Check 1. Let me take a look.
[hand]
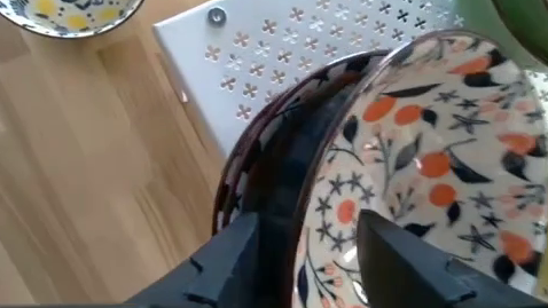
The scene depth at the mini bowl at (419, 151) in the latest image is 15cm.
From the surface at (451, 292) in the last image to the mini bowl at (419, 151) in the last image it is 10cm.
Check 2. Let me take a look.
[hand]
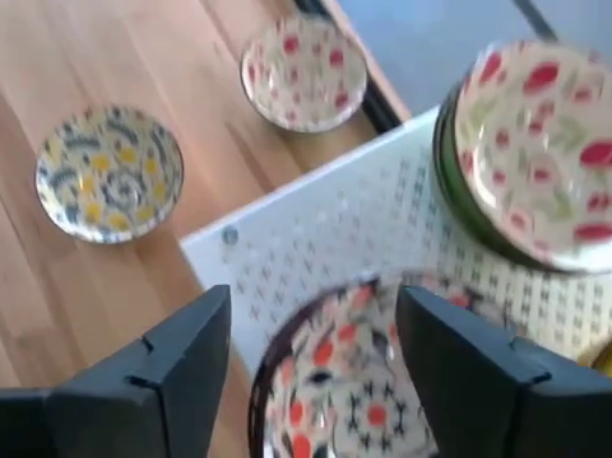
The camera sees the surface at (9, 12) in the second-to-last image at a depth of 26cm.
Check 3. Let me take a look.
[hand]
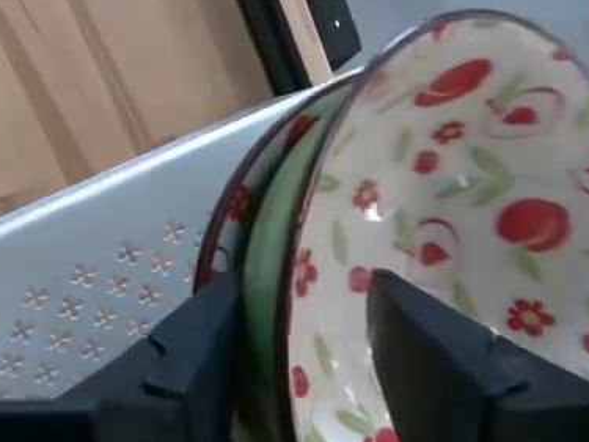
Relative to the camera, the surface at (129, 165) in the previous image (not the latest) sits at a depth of 38cm.
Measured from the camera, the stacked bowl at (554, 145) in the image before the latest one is 25cm away.
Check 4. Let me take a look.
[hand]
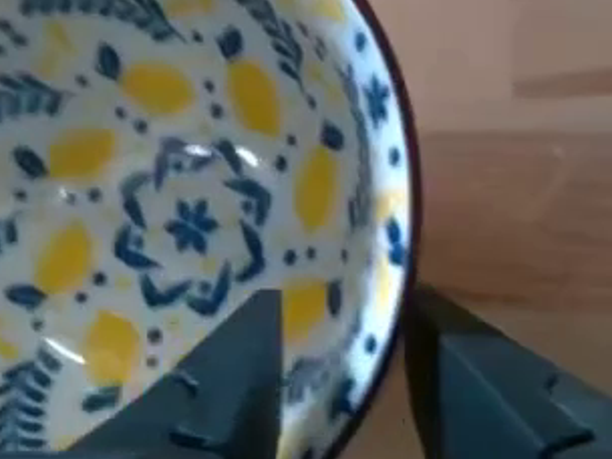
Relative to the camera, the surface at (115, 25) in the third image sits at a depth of 29cm.
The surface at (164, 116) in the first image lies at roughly 32cm from the camera.
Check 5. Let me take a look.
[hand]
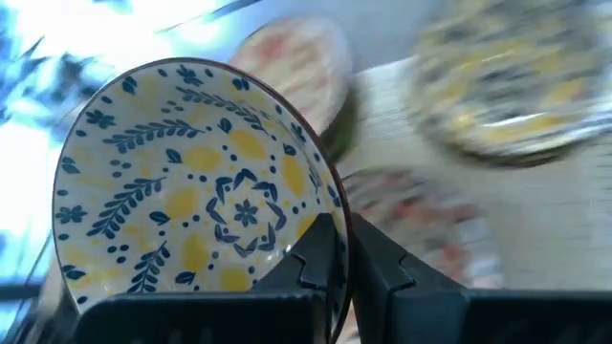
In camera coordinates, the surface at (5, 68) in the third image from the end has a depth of 28cm.
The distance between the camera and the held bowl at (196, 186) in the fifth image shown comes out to 16cm.
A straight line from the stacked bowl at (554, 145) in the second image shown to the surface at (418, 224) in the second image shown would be 9cm long.
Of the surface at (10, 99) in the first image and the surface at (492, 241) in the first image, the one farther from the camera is the surface at (10, 99) in the first image.
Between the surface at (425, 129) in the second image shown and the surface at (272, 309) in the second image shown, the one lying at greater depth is the surface at (425, 129) in the second image shown.
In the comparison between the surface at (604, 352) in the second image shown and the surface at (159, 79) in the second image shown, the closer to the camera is the surface at (604, 352) in the second image shown.
